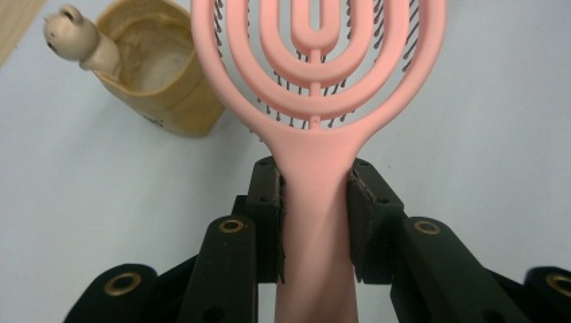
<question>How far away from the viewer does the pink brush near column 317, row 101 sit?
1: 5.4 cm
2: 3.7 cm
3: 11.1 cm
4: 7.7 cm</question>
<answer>4: 7.7 cm</answer>
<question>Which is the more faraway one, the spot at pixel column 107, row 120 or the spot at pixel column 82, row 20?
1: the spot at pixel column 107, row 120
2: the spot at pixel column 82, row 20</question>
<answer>1: the spot at pixel column 107, row 120</answer>
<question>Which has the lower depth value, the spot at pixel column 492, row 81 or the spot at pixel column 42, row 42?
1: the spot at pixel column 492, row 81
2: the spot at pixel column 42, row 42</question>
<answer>1: the spot at pixel column 492, row 81</answer>
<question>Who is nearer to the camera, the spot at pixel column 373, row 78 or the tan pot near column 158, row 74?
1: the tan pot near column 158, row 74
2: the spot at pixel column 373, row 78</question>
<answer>2: the spot at pixel column 373, row 78</answer>
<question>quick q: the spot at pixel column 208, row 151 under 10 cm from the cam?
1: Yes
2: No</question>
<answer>2: No</answer>
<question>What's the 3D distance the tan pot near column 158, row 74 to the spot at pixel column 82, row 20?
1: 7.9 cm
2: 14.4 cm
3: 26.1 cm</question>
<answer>1: 7.9 cm</answer>
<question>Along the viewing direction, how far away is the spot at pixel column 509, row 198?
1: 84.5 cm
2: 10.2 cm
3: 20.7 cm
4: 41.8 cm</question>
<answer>3: 20.7 cm</answer>
